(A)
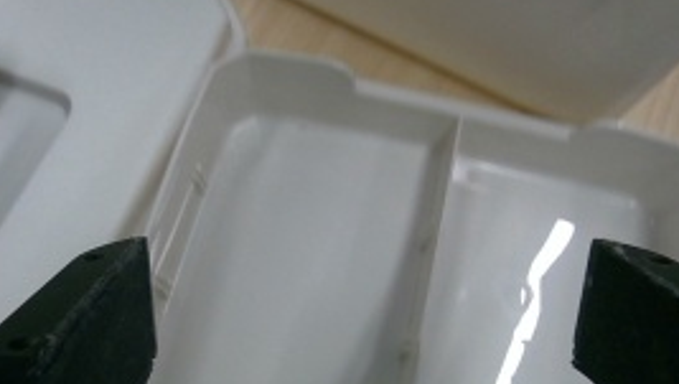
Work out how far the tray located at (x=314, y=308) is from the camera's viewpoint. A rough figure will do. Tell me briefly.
Maybe 7 inches.
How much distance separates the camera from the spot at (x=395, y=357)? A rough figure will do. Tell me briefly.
I'd estimate 7 inches.
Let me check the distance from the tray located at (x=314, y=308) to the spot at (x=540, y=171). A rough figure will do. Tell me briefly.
It's about 4 inches.
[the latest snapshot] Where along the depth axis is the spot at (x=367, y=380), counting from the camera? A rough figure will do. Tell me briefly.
Estimated at 7 inches.
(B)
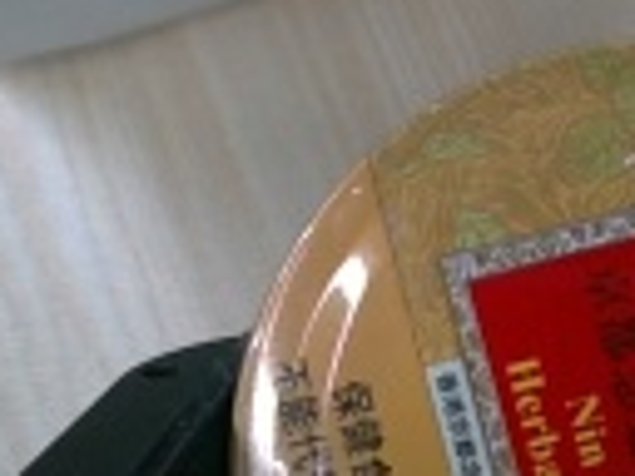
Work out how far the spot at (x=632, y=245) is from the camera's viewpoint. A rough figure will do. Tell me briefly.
I'd say 3 inches.
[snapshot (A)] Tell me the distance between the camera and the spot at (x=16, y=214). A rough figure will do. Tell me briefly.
Roughly 6 inches.
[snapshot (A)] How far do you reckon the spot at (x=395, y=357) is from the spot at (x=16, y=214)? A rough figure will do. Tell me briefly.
Roughly 5 inches.
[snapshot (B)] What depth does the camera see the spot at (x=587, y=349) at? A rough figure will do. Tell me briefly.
It's about 3 inches away.
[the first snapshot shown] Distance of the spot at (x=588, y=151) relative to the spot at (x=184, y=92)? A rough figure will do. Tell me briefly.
Close to 6 inches.
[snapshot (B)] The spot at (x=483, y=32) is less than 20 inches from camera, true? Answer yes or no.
yes
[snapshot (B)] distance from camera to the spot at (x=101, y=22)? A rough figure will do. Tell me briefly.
Looks like 8 inches.
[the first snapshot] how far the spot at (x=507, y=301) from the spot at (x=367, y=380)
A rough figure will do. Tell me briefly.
Best guess: 2 inches.
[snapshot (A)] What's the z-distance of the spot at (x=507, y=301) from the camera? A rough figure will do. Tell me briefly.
The spot at (x=507, y=301) sits about 7 inches away.
